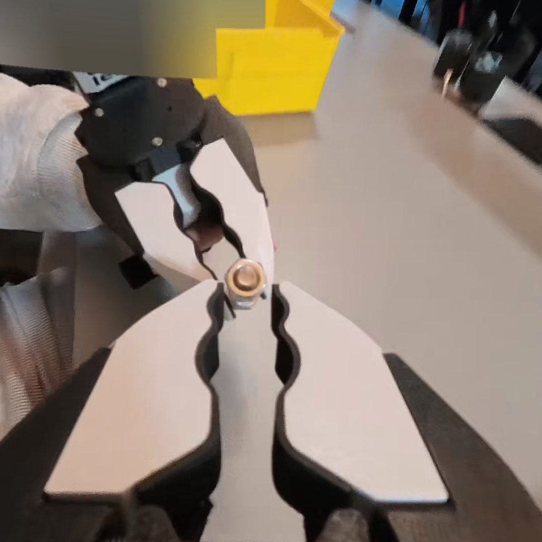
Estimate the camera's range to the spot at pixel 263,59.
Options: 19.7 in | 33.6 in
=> 19.7 in
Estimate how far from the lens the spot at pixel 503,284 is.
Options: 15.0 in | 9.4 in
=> 15.0 in
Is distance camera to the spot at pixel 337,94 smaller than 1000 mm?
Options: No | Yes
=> Yes
